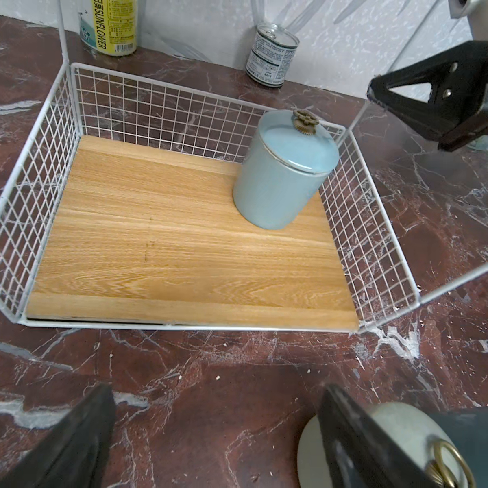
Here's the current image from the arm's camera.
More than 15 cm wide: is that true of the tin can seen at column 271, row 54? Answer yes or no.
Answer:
No
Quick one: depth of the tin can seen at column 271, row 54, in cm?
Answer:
Approximately 44.3 cm
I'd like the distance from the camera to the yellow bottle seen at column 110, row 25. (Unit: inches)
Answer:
Approximately 14.7 in
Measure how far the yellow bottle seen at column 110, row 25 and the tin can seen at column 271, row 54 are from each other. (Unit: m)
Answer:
Approximately 0.244 m
